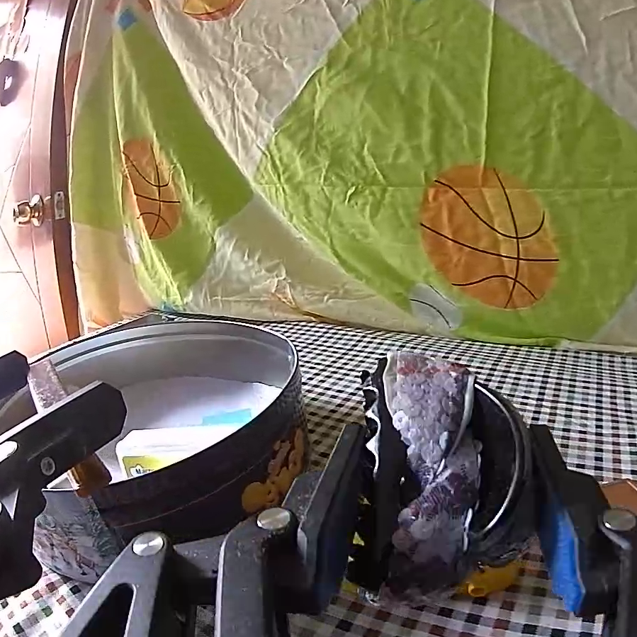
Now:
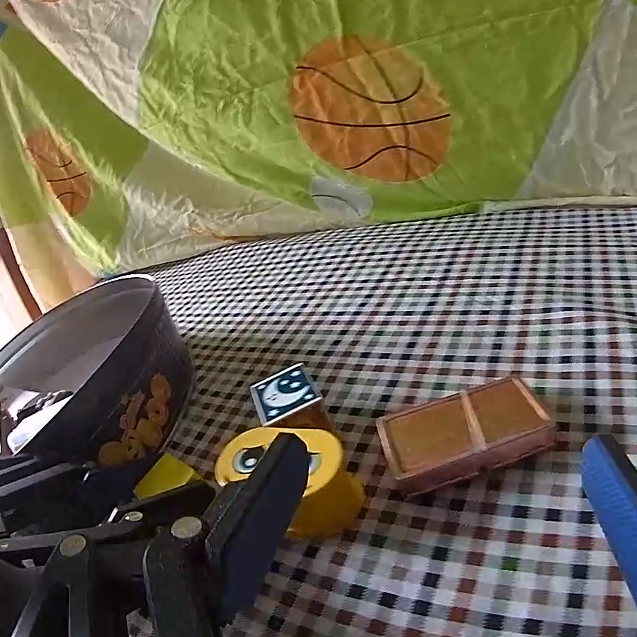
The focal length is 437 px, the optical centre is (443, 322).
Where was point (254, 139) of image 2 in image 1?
[374, 232]
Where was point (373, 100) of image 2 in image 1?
[496, 231]
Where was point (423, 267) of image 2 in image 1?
[519, 387]
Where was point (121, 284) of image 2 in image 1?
[227, 329]
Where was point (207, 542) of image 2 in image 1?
on the gripper
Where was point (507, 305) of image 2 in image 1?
[599, 428]
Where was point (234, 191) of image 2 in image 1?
[328, 272]
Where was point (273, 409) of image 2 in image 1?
hidden
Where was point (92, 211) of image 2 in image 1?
[174, 241]
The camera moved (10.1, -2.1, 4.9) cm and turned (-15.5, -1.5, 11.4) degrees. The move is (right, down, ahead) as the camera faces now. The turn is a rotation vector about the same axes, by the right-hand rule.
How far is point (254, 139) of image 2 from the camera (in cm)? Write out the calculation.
Match in image 1: (374, 232)
Lens distortion: too large to triangulate
Estimated depth: about 40.3 cm
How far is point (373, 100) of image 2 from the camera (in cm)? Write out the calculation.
Match in image 1: (496, 231)
Lens distortion: too large to triangulate
Estimated depth: about 36.7 cm
